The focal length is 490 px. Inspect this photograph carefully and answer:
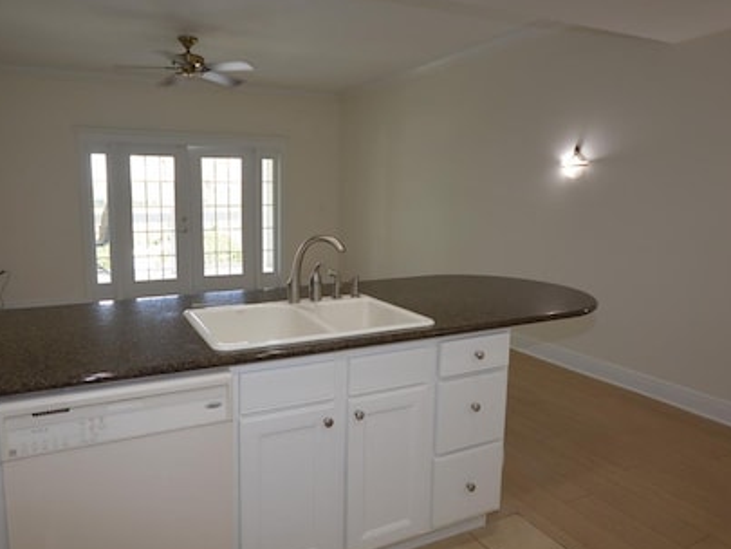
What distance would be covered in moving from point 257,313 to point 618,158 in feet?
9.41

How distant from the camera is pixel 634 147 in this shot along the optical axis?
3499 mm

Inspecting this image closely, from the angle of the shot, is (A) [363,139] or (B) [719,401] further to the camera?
(A) [363,139]

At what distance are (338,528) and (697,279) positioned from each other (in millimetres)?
2788

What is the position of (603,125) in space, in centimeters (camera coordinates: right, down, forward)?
(165, -106, 363)

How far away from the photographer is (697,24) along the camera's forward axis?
288cm

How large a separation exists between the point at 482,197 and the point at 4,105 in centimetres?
471

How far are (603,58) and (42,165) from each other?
5090 millimetres

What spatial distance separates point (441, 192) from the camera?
16.3 ft

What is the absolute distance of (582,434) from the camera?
3.10m

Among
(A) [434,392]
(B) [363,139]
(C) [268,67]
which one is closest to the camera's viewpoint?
(A) [434,392]

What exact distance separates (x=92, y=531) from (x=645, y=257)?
3533 mm

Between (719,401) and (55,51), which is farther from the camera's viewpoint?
(55,51)

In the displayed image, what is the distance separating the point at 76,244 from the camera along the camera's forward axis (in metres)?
4.89

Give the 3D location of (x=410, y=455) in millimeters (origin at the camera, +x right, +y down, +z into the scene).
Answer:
(149, 662, 1864)

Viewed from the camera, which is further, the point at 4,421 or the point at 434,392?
the point at 434,392

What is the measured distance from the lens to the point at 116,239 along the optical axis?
5.11m

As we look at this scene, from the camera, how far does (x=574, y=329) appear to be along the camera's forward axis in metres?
4.02

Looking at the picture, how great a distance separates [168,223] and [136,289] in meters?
0.86

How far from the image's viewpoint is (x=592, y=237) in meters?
3.78

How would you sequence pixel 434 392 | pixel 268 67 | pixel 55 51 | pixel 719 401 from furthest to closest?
pixel 268 67 → pixel 55 51 → pixel 719 401 → pixel 434 392

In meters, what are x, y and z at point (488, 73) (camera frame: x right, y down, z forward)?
(1.04, -1.78, 4.36)

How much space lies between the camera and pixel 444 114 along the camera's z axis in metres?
4.83
